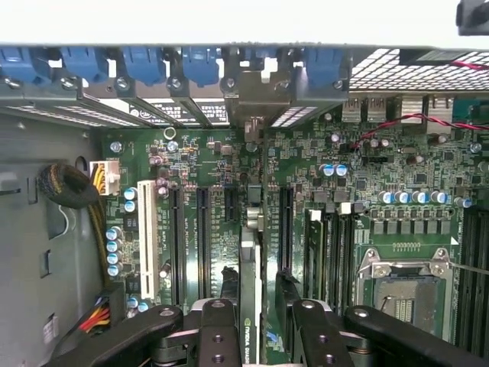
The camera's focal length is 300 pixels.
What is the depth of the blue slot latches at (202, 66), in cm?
10.0
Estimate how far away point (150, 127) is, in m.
0.218
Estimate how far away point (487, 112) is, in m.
0.221
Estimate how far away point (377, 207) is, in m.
0.229
